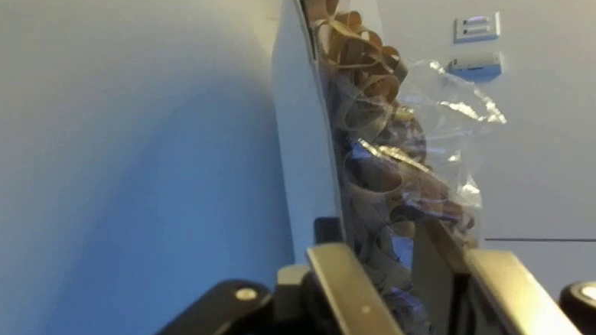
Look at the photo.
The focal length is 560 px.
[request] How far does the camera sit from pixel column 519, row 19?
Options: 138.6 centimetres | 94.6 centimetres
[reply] 138.6 centimetres
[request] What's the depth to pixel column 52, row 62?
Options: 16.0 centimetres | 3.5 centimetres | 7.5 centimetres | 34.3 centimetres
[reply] 16.0 centimetres
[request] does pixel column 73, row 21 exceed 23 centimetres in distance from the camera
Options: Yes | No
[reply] No
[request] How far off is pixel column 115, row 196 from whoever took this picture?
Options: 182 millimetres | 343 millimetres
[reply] 182 millimetres
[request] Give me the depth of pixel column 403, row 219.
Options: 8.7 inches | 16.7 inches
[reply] 16.7 inches
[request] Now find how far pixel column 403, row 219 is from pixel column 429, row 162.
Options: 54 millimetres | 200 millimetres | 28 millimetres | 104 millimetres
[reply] 54 millimetres
